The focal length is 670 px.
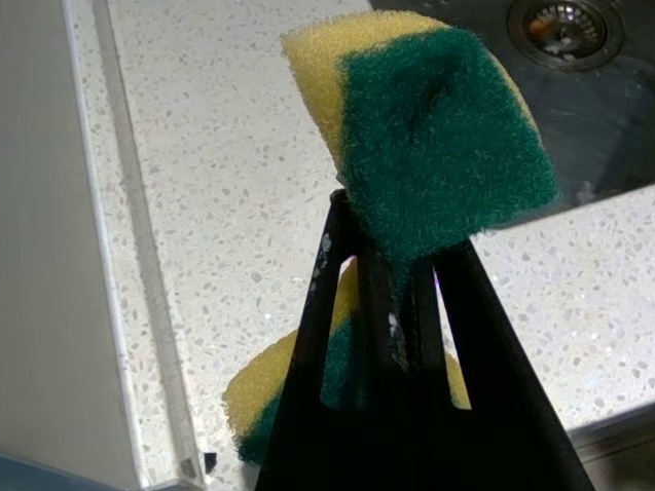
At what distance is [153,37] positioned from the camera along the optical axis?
15.99 inches

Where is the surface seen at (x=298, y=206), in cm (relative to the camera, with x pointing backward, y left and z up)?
(-35.3, 1.6, 2.0)

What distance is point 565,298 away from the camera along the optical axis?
12.33 inches

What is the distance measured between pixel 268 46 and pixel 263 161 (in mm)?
78

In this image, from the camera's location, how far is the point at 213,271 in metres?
0.339

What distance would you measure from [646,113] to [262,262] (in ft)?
1.560

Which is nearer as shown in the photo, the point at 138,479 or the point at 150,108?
the point at 138,479

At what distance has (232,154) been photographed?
36.8 cm

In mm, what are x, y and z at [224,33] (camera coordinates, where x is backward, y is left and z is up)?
(-406, 63, 129)

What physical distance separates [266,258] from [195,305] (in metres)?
0.042

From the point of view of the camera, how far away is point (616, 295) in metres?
0.314

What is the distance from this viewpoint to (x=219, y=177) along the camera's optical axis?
361mm

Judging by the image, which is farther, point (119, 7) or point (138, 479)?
point (119, 7)

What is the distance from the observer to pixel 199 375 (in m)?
0.314

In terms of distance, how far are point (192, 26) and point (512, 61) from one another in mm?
379

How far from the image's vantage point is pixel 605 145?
2.059ft

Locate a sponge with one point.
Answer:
[427,135]
